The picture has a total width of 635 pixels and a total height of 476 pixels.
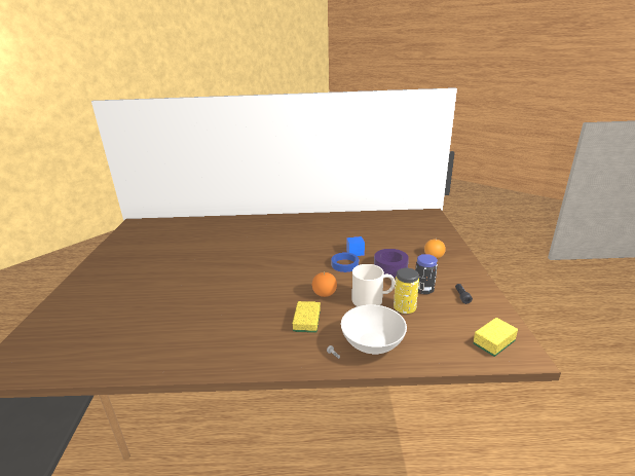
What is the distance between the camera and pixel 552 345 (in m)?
2.158

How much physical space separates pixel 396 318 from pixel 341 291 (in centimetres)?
24.4

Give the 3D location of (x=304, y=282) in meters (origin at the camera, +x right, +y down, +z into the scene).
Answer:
(-0.042, 0.147, 1.325)

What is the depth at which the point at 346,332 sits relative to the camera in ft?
3.449

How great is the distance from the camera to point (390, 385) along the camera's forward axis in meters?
0.960

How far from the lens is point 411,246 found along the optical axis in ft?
4.999

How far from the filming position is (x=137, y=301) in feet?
4.117

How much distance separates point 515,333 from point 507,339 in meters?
0.037

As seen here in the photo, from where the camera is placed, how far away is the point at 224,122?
165.4 centimetres

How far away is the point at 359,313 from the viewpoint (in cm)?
110.1

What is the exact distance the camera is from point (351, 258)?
143.5 centimetres

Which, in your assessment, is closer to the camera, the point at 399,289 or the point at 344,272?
the point at 399,289

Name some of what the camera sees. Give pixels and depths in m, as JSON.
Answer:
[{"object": "bowl", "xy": [373, 328], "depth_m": 1.096}, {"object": "sponge", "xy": [306, 317], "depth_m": 1.113}, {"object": "mug", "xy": [369, 288], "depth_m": 1.153}]

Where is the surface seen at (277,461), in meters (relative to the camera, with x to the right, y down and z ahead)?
(-0.159, 0.899, 1.622)

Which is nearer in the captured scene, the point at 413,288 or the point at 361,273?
the point at 413,288

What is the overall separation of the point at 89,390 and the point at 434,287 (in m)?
0.966

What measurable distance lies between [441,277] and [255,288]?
0.610 m

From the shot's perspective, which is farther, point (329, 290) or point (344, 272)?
point (344, 272)
